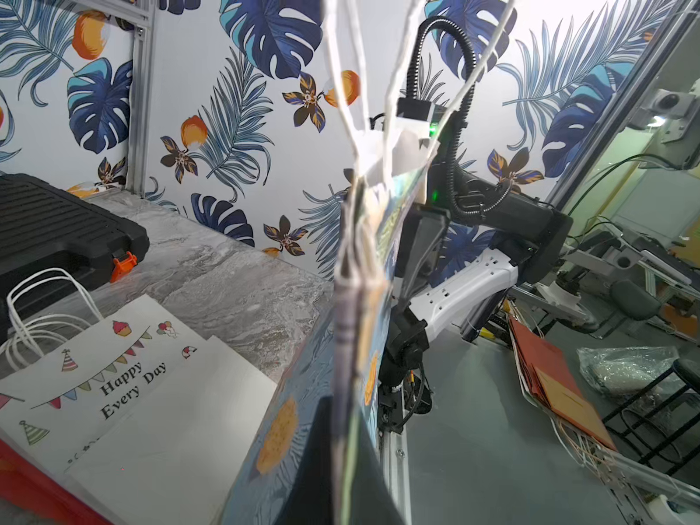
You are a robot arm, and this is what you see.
Question: what depth is point (x=408, y=491) at
I need it in centimeters. Format: JSON
Answer: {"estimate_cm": 43.6}

Question: I want to know how far point (x=203, y=181) is from the camera. I need it in centimeters. Format: JSON
Answer: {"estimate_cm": 81.4}

Question: Can you tell if point (x=521, y=171) is closer to the camera than point (x=59, y=324)? Format: JSON
Answer: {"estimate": false}

Question: From this vantage point, how far off is point (x=541, y=162) in centimeters? Format: JSON
Answer: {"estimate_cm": 67.3}

Question: Depth-wise, point (x=159, y=376) or point (x=273, y=243): which comes first? Format: JSON
Answer: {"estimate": "point (x=159, y=376)"}

